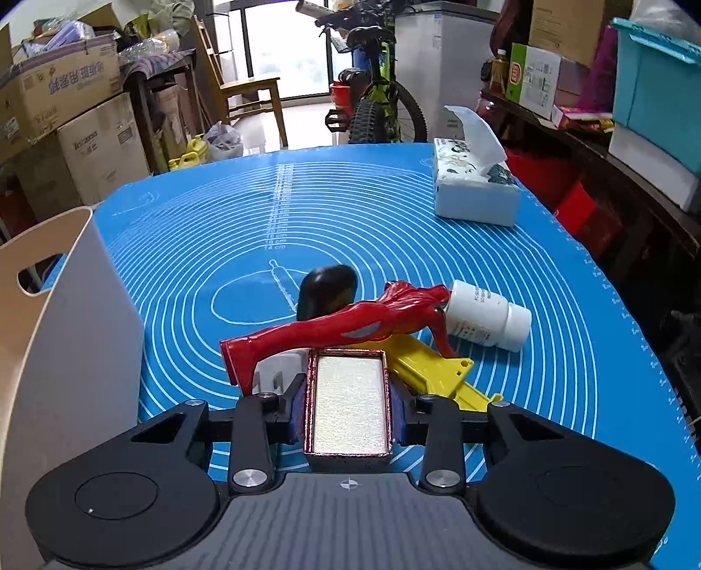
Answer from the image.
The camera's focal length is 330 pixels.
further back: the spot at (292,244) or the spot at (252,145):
The spot at (252,145)
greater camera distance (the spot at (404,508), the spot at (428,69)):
The spot at (428,69)
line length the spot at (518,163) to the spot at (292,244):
89.0 cm
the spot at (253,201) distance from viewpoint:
37.9 cm
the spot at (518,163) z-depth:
85.7 cm
